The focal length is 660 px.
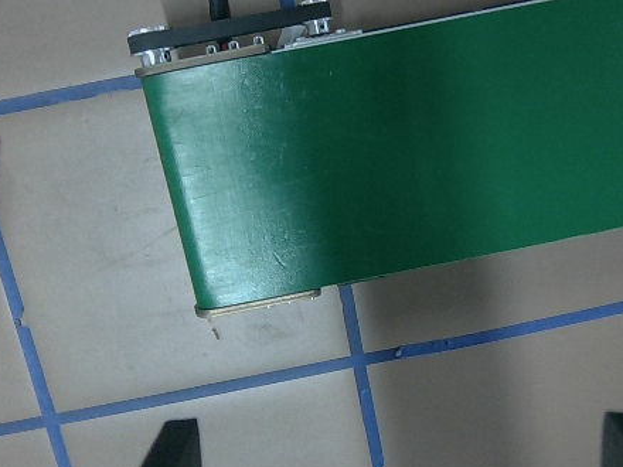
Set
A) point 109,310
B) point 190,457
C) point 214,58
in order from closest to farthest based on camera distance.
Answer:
1. point 190,457
2. point 214,58
3. point 109,310

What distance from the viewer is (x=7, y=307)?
1.637 feet

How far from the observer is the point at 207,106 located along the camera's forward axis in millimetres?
390

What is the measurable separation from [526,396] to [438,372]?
7.5 centimetres

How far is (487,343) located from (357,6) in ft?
0.89

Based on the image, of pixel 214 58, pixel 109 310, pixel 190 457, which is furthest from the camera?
pixel 109 310

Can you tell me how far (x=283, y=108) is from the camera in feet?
1.28

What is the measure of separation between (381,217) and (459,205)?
49 millimetres

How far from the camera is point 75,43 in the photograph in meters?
0.45

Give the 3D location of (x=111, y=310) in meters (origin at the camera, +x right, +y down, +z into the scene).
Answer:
(-0.148, 0.057, 0.500)

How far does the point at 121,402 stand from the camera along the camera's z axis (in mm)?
520

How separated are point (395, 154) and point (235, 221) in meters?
0.11

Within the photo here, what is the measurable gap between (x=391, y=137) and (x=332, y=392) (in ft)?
0.73

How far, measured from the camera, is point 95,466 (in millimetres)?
534

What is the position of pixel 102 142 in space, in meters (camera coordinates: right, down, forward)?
(-0.146, -0.064, 0.466)

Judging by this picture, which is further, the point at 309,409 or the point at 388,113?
the point at 309,409

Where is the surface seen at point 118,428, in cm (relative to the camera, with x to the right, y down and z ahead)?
(-14.9, 15.0, 52.5)

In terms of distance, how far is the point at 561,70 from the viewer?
38.5 cm

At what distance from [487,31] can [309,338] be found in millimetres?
260

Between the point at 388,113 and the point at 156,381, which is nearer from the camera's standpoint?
the point at 388,113

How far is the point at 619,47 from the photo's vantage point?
38.1cm

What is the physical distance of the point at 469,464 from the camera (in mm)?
538

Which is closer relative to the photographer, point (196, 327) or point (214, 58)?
point (214, 58)
